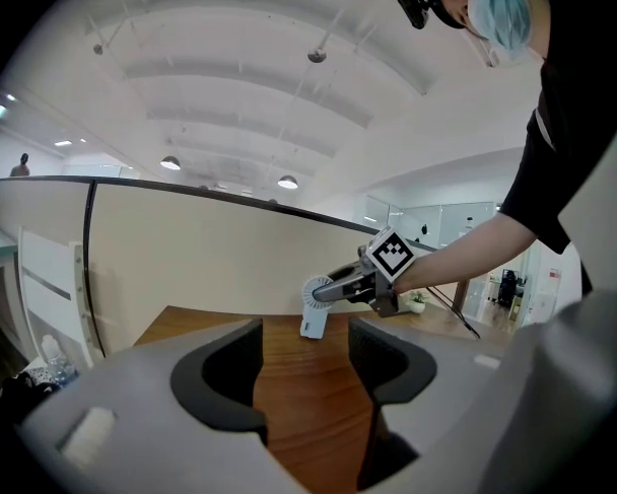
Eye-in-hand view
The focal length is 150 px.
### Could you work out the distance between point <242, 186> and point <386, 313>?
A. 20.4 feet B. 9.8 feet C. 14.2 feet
A

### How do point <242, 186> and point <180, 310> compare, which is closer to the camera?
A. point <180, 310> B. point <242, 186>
A

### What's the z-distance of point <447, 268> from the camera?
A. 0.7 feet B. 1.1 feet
A

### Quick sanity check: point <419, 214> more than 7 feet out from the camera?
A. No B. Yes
B

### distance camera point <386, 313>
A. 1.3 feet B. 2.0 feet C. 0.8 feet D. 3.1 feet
C

